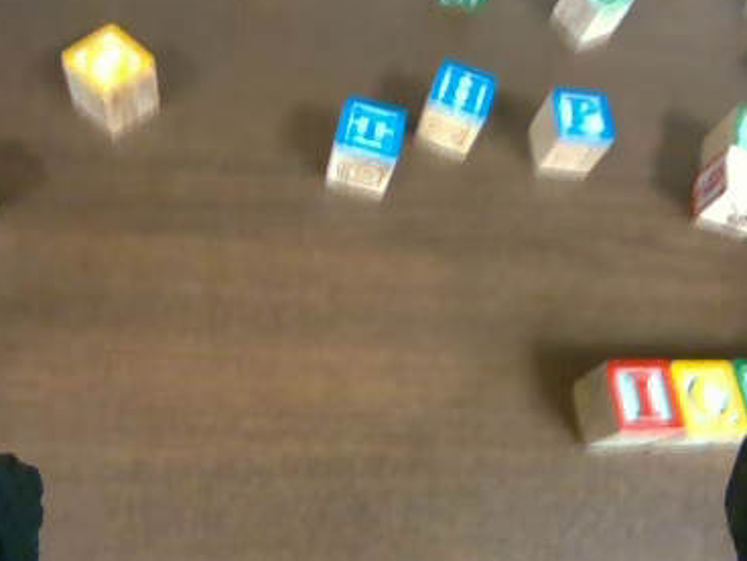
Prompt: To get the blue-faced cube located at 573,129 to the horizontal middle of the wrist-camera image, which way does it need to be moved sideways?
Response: Left.

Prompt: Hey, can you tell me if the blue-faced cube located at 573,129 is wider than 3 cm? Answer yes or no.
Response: Yes.

